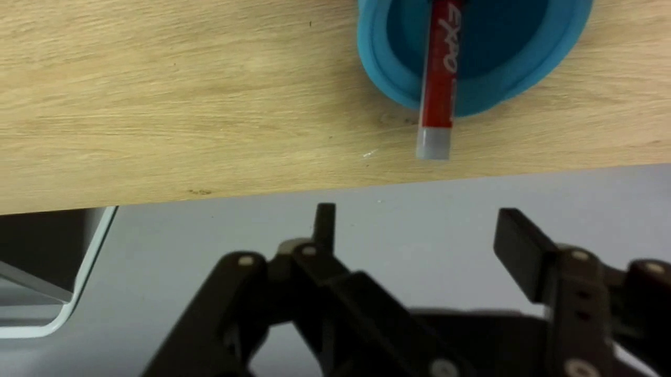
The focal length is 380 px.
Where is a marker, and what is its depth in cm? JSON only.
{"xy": [439, 79], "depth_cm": 19.4}
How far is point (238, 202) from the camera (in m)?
0.842
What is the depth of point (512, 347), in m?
0.085
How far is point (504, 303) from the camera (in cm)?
64.3
